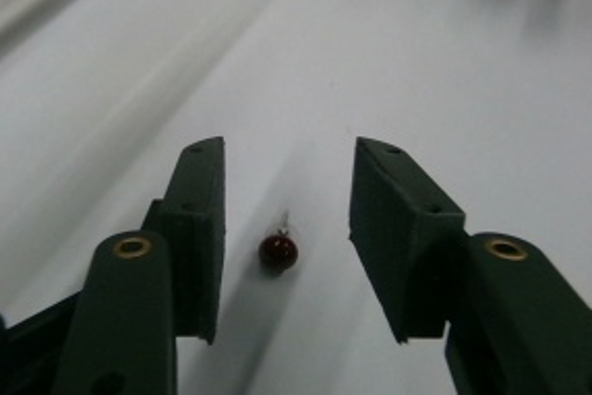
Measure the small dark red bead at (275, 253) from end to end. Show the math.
Physical span ≈ 1.1 cm
Endpoints: (259, 253), (297, 253)
Span in the image = 297 − 259 = 38 px
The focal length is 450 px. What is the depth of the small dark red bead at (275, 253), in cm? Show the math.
Distance from the camera = focal length × physical span ÷ span in the image = 450 × 1.1 ÷ 38 = 13.0 cm
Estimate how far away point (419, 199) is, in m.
0.075
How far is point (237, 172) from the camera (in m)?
0.152
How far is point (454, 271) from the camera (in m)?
0.073
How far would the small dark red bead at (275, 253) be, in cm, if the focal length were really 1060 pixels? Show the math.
Distance from the camera = focal length × physical span ÷ span in the image = 1060 × 1.1 ÷ 38 = 30.7 cm
